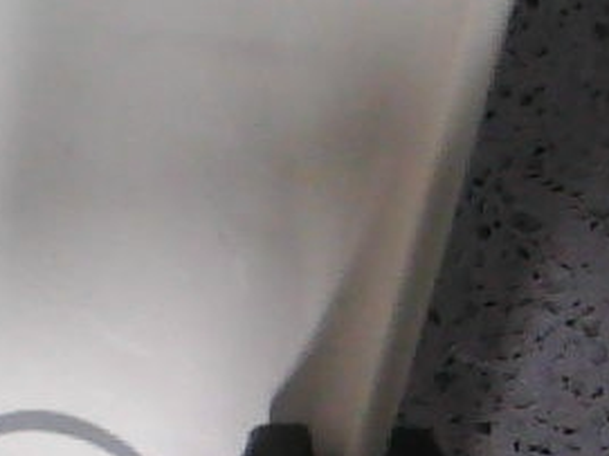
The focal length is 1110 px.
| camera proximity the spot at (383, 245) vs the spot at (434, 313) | the spot at (383, 245) |
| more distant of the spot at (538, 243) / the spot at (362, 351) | the spot at (538, 243) |
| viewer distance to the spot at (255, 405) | 133 millimeters |
